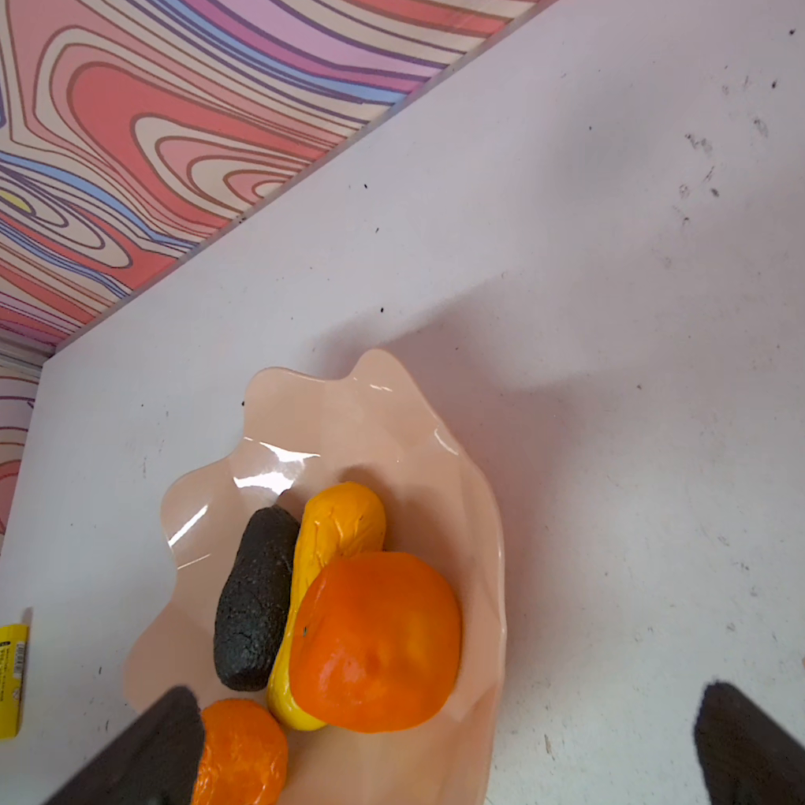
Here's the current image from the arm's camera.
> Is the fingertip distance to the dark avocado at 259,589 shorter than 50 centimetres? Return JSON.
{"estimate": true}
